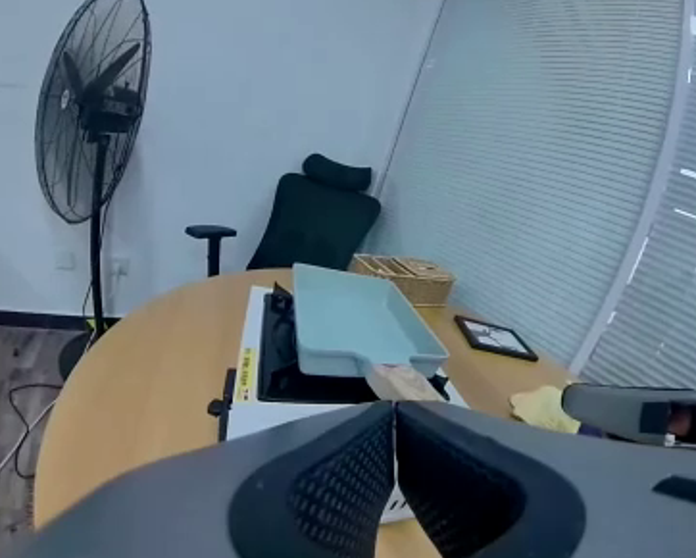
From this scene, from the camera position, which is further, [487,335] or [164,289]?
[164,289]

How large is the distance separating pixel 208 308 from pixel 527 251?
83.0 centimetres

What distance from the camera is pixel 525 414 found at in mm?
427

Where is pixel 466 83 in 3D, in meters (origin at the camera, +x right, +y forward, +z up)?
(0.446, 0.933, 0.768)

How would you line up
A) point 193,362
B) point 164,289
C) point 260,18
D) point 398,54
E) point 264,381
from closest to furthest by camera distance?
1. point 264,381
2. point 193,362
3. point 260,18
4. point 398,54
5. point 164,289

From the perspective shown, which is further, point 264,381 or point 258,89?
point 258,89

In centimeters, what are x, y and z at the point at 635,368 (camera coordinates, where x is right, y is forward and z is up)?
(69.7, 50.1, -23.8)

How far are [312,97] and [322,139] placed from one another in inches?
7.87

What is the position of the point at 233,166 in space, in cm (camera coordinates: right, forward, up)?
(-51.3, 120.5, 48.8)

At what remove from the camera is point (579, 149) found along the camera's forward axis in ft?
2.005

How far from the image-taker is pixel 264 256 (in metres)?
1.305

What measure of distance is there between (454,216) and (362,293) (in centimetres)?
70.7

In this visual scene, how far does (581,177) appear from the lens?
2.015ft

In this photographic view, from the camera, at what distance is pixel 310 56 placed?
42.84 inches

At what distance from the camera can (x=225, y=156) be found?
1171mm

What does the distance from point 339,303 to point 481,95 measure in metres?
0.986

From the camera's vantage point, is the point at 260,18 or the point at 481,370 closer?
the point at 481,370

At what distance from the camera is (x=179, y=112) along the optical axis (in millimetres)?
1005

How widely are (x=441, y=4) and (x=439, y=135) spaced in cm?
76.8

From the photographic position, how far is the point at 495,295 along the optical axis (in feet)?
2.774

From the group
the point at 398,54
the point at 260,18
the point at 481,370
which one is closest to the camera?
the point at 481,370

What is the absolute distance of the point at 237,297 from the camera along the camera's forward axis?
556mm

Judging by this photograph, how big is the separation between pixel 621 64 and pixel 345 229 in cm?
118.8
